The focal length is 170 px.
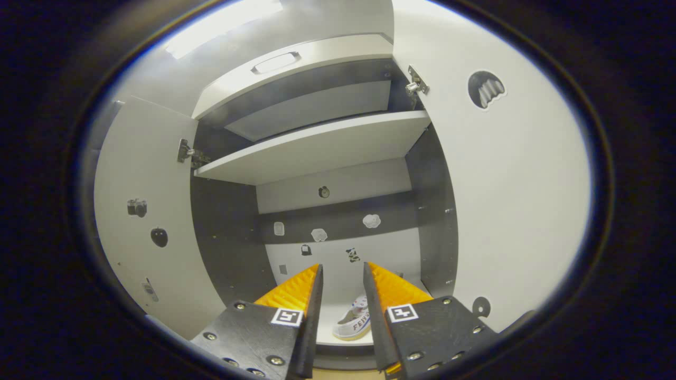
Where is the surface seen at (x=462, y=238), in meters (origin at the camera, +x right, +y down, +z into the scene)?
(0.160, 0.065, 0.171)

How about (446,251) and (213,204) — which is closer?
(446,251)

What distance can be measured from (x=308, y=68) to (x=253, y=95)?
136mm

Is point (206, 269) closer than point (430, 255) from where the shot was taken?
Yes

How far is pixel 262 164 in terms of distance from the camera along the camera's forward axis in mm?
341

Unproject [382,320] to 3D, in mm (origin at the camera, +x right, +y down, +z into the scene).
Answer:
(22, 71, 61)

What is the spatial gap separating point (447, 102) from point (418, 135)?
0.162 meters

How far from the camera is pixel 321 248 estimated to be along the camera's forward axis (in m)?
0.486

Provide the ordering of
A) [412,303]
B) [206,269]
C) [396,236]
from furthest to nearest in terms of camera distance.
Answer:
[396,236]
[206,269]
[412,303]

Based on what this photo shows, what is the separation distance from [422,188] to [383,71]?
31.2cm

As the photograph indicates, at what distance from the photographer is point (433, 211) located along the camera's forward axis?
315 millimetres

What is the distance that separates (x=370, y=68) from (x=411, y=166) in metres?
0.296

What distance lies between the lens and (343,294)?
458mm

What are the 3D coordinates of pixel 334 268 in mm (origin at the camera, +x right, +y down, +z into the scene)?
(-15, 259, 474)

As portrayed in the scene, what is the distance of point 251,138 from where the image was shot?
19.65 inches

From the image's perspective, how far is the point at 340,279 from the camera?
468 mm

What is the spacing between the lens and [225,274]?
0.302m

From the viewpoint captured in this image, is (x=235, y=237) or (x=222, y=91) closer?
(x=222, y=91)

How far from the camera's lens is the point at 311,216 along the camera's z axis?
49.9cm

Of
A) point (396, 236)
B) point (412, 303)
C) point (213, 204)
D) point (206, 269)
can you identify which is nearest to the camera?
point (412, 303)

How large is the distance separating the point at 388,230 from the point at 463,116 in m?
0.398

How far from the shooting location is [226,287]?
28.5 centimetres

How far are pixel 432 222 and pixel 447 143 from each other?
21.4 cm
